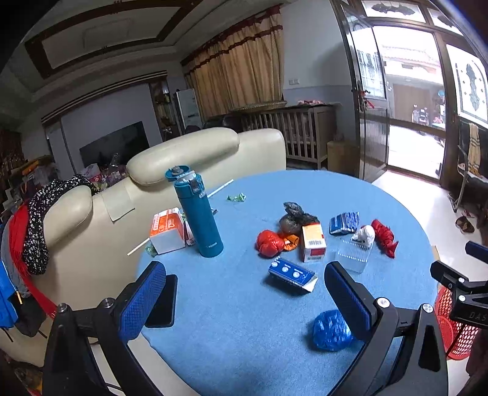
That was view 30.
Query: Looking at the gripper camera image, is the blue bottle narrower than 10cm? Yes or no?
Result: Yes
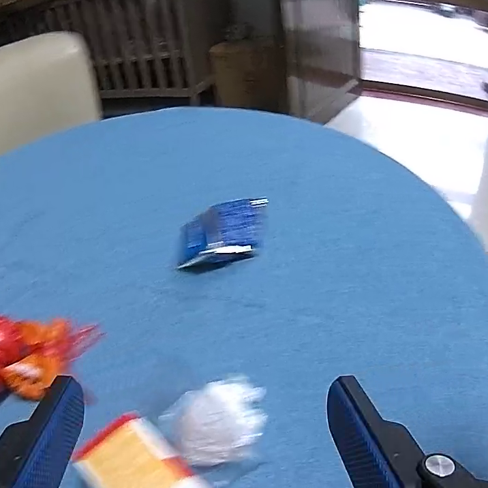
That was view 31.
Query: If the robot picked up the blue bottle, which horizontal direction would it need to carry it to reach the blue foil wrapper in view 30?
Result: Right
